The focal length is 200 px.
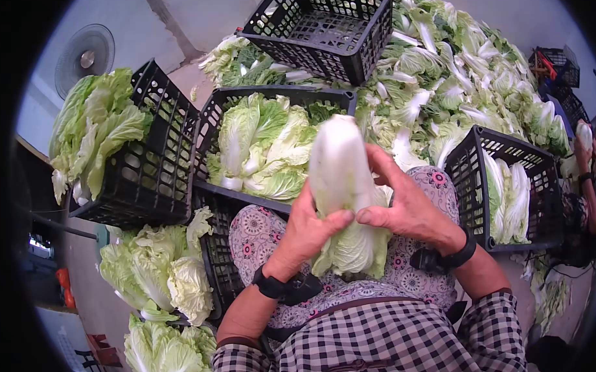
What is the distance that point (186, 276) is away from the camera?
332 millimetres

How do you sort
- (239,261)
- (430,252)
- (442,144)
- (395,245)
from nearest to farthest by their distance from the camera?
(430,252)
(395,245)
(239,261)
(442,144)

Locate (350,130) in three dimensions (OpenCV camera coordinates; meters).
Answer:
(0.054, -0.058, 0.197)

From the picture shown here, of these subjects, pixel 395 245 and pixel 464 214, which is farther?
pixel 464 214

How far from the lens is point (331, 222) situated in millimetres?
231

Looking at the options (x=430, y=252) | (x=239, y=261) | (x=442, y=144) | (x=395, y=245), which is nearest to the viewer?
(x=430, y=252)

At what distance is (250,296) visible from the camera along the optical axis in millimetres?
250

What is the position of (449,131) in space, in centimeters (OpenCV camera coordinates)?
(58.6, -21.9, 59.2)

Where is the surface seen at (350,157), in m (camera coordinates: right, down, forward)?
(0.054, -0.030, 0.203)

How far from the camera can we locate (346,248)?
256 millimetres

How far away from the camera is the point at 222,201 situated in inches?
24.80

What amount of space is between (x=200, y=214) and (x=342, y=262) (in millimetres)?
371

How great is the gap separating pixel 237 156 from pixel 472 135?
0.689 metres

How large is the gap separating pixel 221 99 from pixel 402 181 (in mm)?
615

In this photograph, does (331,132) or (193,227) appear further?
(193,227)

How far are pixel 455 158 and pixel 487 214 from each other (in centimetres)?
26.4

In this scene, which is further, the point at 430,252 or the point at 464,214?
the point at 464,214

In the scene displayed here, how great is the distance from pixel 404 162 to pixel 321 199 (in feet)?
1.729

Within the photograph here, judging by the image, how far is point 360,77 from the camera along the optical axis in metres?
0.568

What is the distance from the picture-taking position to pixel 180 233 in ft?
1.440

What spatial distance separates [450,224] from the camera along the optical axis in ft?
0.626

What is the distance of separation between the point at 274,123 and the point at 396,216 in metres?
0.454

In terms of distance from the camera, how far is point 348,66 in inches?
19.04
